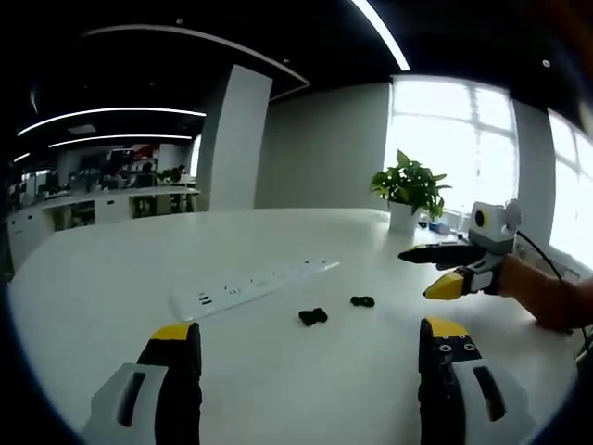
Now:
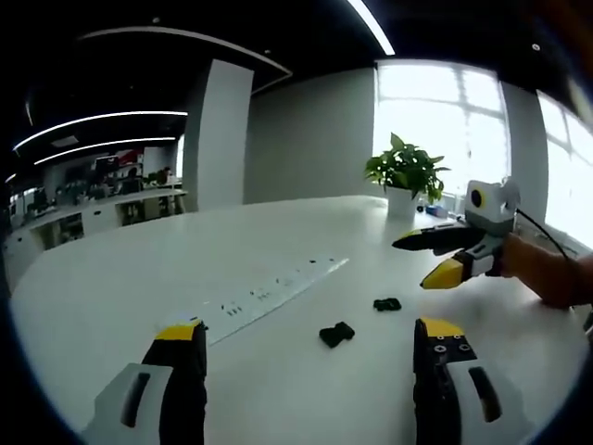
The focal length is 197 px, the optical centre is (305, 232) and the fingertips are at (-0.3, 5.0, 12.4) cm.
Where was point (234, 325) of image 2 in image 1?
[232, 303]
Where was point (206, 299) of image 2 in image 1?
[209, 285]
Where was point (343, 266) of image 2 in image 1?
[333, 268]
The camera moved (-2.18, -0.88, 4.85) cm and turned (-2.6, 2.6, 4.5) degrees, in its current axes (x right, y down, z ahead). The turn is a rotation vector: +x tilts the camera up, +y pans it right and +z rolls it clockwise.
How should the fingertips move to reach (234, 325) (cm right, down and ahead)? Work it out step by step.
Same point in image 1: (232, 303)
Lens distortion: too large to triangulate
Depth by eye ≈ 16.4 cm
Right of the camera ≈ -6.7 cm
Down from the camera ≈ 8.9 cm
Offset = (right, down, depth) - fingertips = (-6.7, 8.9, 16.4) - (-0.3, 5.0, 12.4) = (-6.4, 3.9, 4.0) cm
Would the fingertips close on that exact spot? no
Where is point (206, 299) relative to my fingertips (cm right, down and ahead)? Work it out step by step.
Same point in image 1: (209, 285)
Lens distortion: too large to triangulate
Depth by eye ≈ 19.5 cm
Right of the camera ≈ -11.3 cm
Down from the camera ≈ 7.7 cm
Offset = (right, down, depth) - fingertips = (-11.3, 7.7, 19.5) - (-0.3, 5.0, 12.4) = (-11.0, 2.7, 7.1) cm
Would the fingertips close on that exact spot? no
